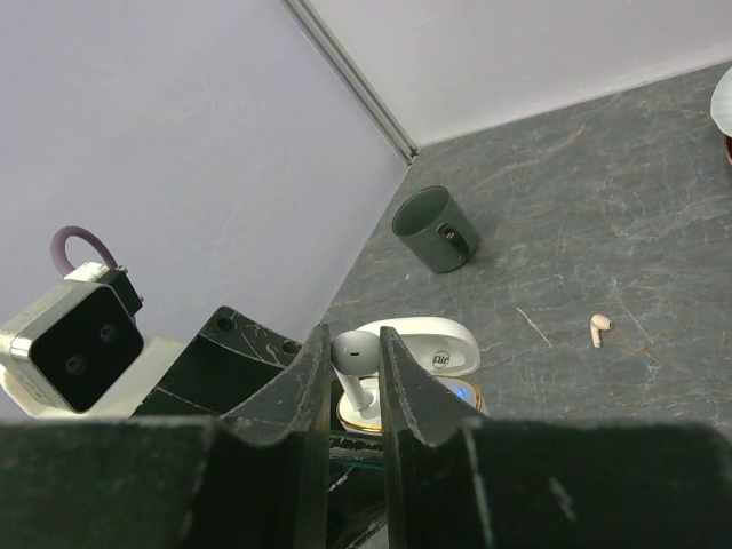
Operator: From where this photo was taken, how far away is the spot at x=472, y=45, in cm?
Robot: About 71.0 cm.
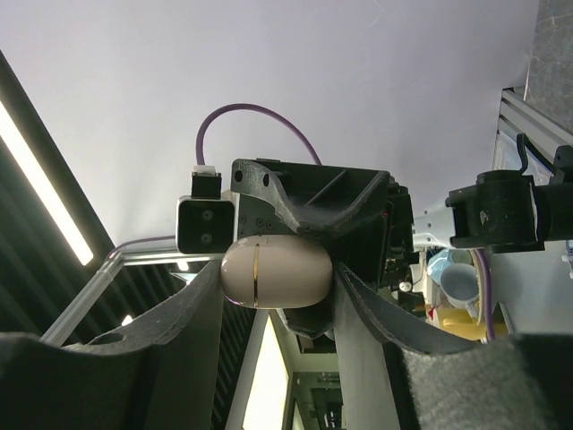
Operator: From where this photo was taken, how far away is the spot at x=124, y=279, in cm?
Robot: About 267.8 cm.
